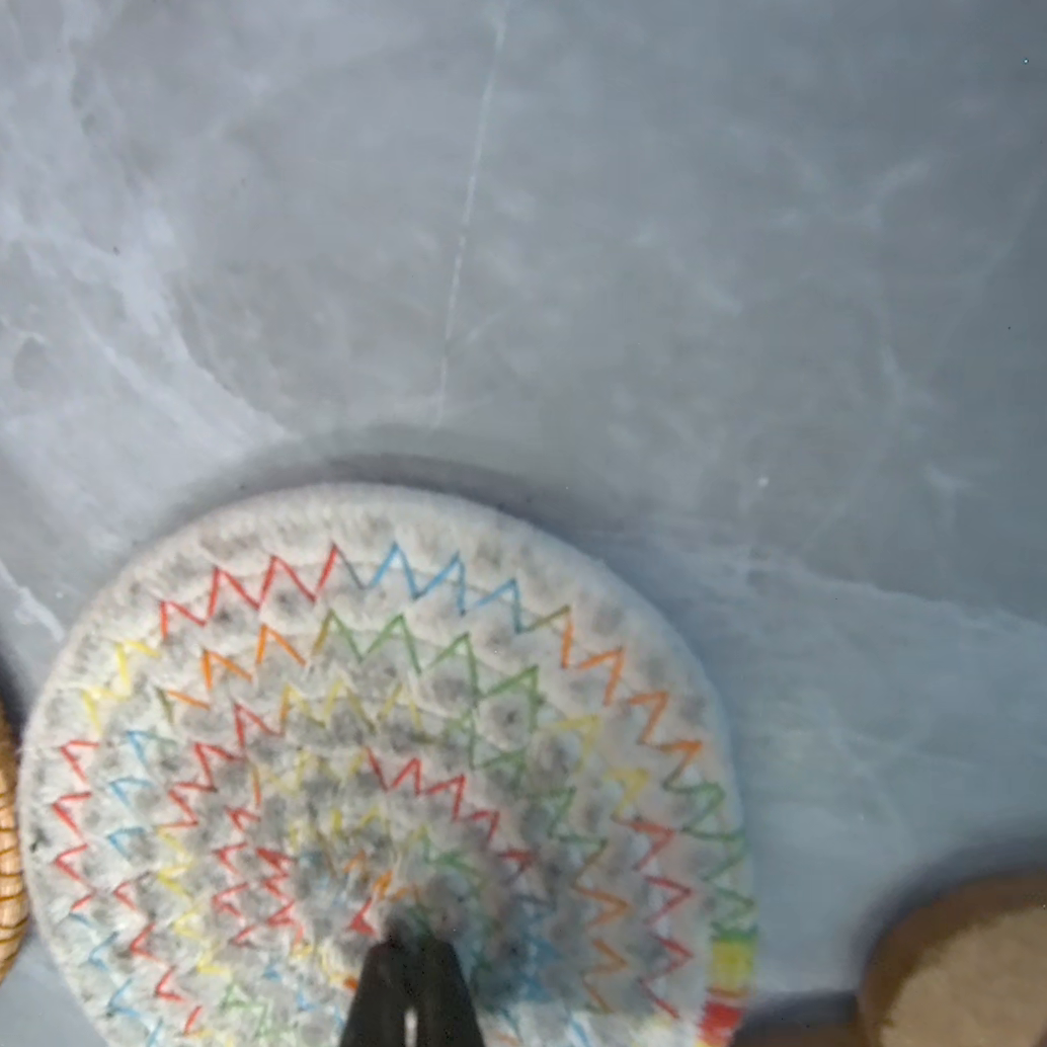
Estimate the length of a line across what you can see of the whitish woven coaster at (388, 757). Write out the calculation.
Physical size: about 10.3 cm
Edge pixels: (20, 813), (748, 856)
Size in pixels = sqrt((748 - 20)^2 + (856 - 813)^2) = 729 px
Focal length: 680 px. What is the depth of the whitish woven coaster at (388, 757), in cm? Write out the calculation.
Distance from the camera = focal length * physical size / size in pixels = 680 * 10.3 / 729 = 9.6 cm
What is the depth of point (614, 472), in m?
0.082
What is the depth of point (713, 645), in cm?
8.5
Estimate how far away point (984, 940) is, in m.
0.082
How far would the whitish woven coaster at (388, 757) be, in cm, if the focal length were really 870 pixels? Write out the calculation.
Distance from the camera = focal length * physical size / size in pixels = 870 * 10.3 / 729 = 12.3 cm
